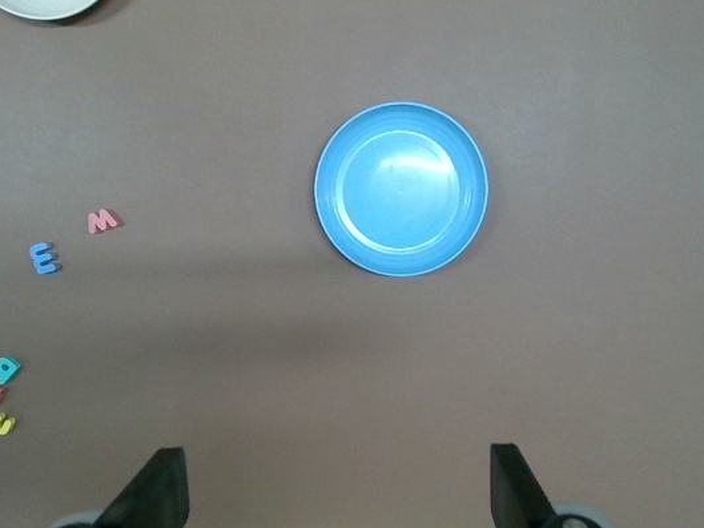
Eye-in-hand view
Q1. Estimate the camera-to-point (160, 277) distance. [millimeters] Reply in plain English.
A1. Somewhere near 640 millimetres.

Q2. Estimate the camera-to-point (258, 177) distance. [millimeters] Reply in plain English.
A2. Somewhere near 615 millimetres.

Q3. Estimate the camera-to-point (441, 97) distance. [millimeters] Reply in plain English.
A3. Somewhere near 588 millimetres.

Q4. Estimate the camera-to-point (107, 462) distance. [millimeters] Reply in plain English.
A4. Somewhere near 684 millimetres.

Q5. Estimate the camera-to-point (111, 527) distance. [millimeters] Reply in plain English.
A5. Somewhere near 115 millimetres.

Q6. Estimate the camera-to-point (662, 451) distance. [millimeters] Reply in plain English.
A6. Somewhere near 635 millimetres.

